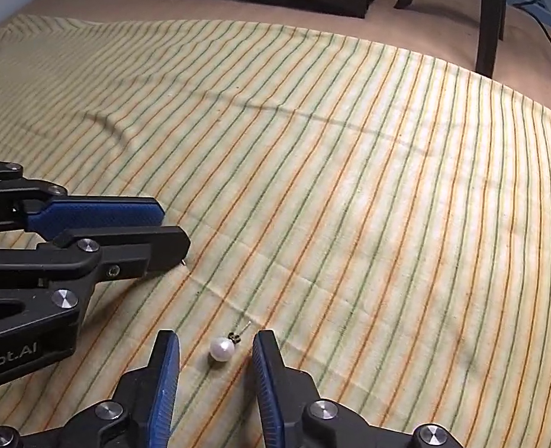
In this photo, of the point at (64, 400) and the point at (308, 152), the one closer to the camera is the point at (64, 400).
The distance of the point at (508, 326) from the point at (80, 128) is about 250 millimeters.
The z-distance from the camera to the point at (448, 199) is 166 millimeters.
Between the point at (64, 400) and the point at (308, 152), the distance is 158 millimeters.
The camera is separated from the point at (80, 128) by 195 millimeters.
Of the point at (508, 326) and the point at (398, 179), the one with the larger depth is the point at (398, 179).
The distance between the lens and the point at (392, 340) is 129 millimeters.
